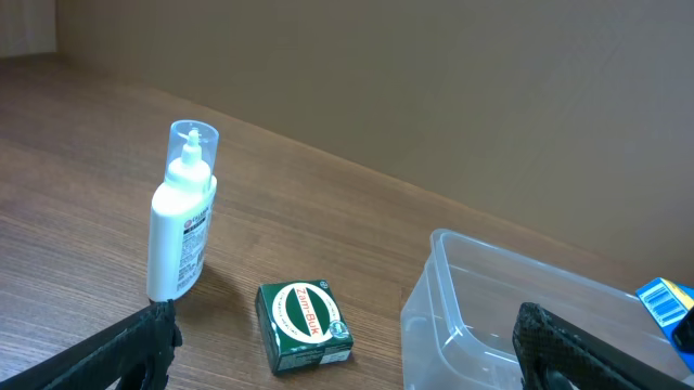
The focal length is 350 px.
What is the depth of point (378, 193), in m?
0.564
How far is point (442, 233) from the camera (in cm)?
29.3
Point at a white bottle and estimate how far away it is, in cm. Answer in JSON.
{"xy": [184, 195], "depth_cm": 23.0}
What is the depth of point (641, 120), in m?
0.543
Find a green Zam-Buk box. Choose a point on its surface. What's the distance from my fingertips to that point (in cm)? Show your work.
Where the fingertips would meet: at (344, 320), depth ≈ 9.5 cm
Green Zam-Buk box: at (307, 337), depth ≈ 25.8 cm
Ahead = object depth - fingertip depth = 25.8 - 9.5 = 16.3 cm
Right of the fingertips ≈ -2.9 cm
Down from the fingertips ≈ 7.0 cm
Straight-line distance = sqrt(ahead^2 + right^2 + down^2) = sqrt(16.3^2 + (-2.9)^2 + 7.0^2) = 18.0 cm
